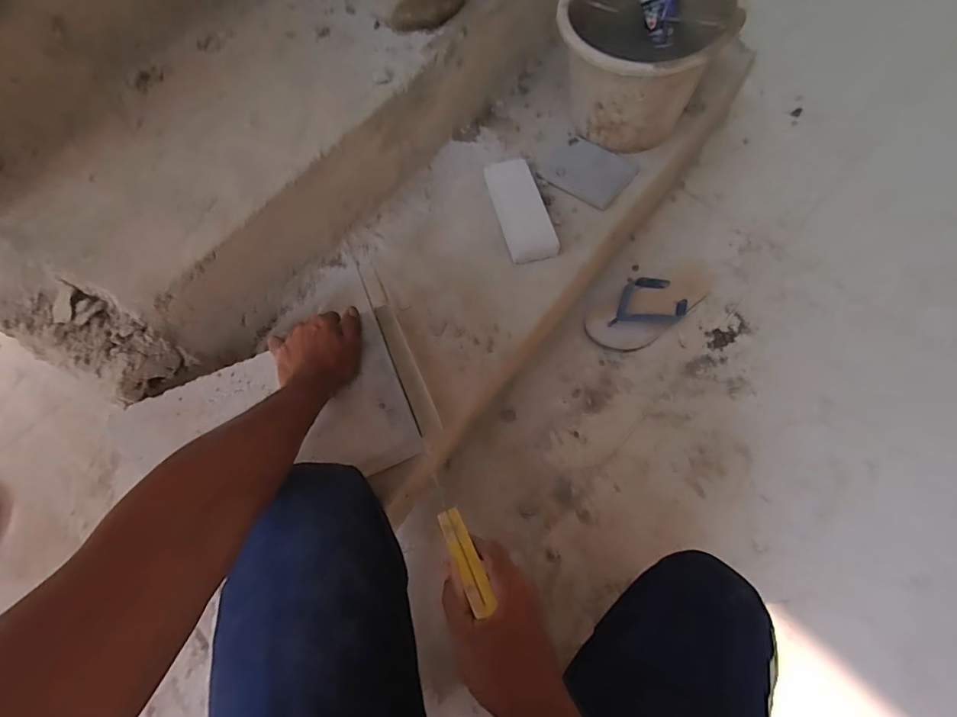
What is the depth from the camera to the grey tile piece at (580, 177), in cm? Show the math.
Edge pixels: (550, 151), (624, 189)
Physical size across the view ≈ 14.8 cm
Size in pixels = √((624 − 550)² + (189 − 151)²) = 83 px
Focal length ≈ 460 px
Distance from the camera = focal length × physical size ÷ size in pixels = 460 × 14.8 ÷ 83 = 82.0 cm
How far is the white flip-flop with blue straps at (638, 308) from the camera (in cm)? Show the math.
Edge pixels: (600, 346), (696, 272)
Physical size across the view ≈ 23.4 cm
Size in pixels = √((696 − 600)² + (346 − 272)²) = 121 px
Distance from the camera = focal length × physical size ÷ size in pixels = 460 × 23.4 ÷ 121 = 89.0 cm
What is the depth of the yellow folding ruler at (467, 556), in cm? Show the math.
Edge pixels: (447, 509), (487, 617)
Physical size across the view ≈ 10.3 cm
Size in pixels = √((487 − 447)² + (617 − 509)²) = 115 px
Distance from the camera = focal length × physical size ÷ size in pixels = 460 × 10.3 ÷ 115 = 41.2 cm
